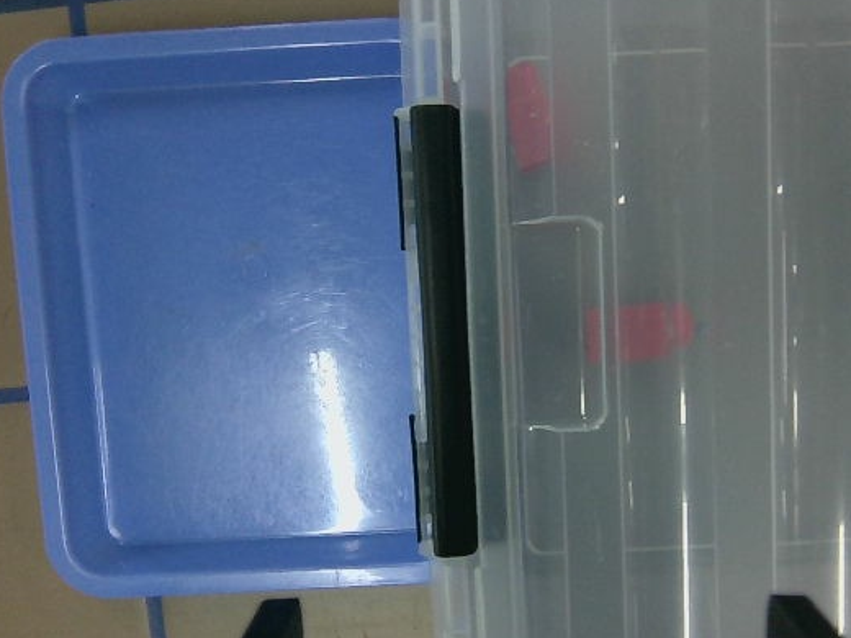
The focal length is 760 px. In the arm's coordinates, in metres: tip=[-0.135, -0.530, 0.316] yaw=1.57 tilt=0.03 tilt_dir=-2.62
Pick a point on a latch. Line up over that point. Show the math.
Latch: at (445, 327)
Going straight down, the gripper lands at: (508, 385)
Gap right in the picture ≈ -0.028 m
Gap up in the picture ≈ 0.048 m
Picture right, in the arm's axes = (cos(yaw), sin(yaw)) = (cos(1.57), sin(1.57)) = (0.001, 1.000)
Picture up, in the arm's axes = (-sin(yaw), cos(yaw)) = (-1.000, 0.001)
Move = gap right × picture right + gap up × picture up = -0.028 × (0.001, 1.000) + 0.048 × (-1.000, 0.001) = (-0.048, -0.028) m
Goal = tip + move = (-0.135, -0.530) + (-0.048, -0.028) = (-0.183, -0.558) m
Length of the move = √((-0.048)² + (-0.028)²) = 0.056 m
Already lined up (within 0.02 m)? 0.056 ≥ 0.02, so no
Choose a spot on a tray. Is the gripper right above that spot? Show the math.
Tray: at (233, 295)
Going straight down, the gripper lands at: (508, 385)
Gap right in the picture ≈ -0.170 m
Gap up in the picture ≈ 0.057 m
Picture right, in the arm's axes = (cos(yaw), sin(yaw)) = (cos(1.57), sin(1.57)) = (0.001, 1.000)
Picture up, in the arm's axes = (-sin(yaw), cos(yaw)) = (-1.000, 0.001)
Move = gap right × picture right + gap up × picture up = -0.170 × (0.001, 1.000) + 0.057 × (-1.000, 0.001) = (-0.057, -0.170) m
Goal = tip + move = (-0.135, -0.530) + (-0.057, -0.170) = (-0.192, -0.700) m
Length of the move = √((-0.057)² + (-0.170)²) = 0.179 m
Lined up (within 0.02 m)? 0.179 ≥ 0.02, so no
